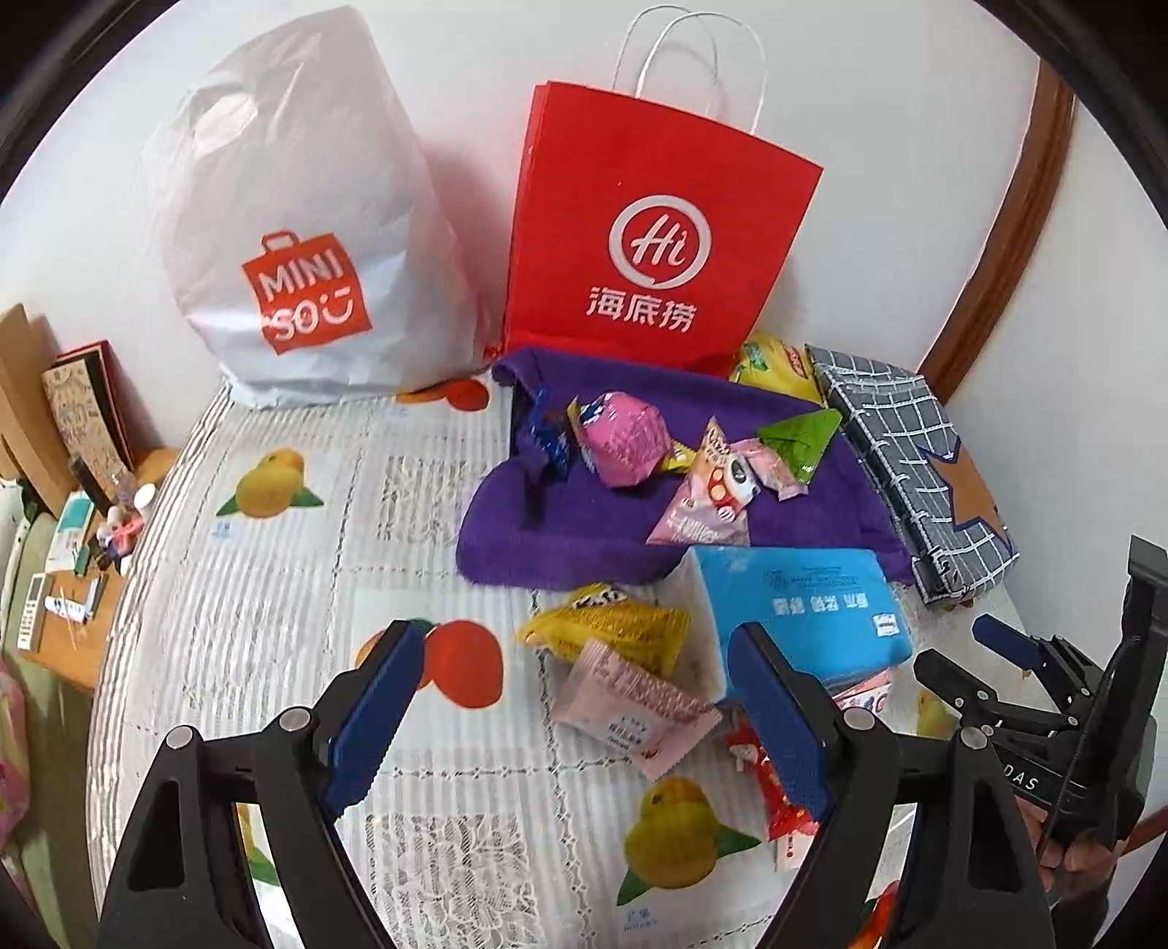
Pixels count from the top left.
depth to the pink cartoon sachet:
29 cm
the glossy pink pouch grip opening:
6 cm
depth order the red paper bag @ (x=658, y=219) vs the pyramid-shaped green packet @ (x=800, y=438) - farther:
The pyramid-shaped green packet
range to the white plastic bag @ (x=307, y=219):
20 cm
proximity winner the glossy pink pouch vs the yellow crinkly packet @ (x=614, y=628):
The yellow crinkly packet
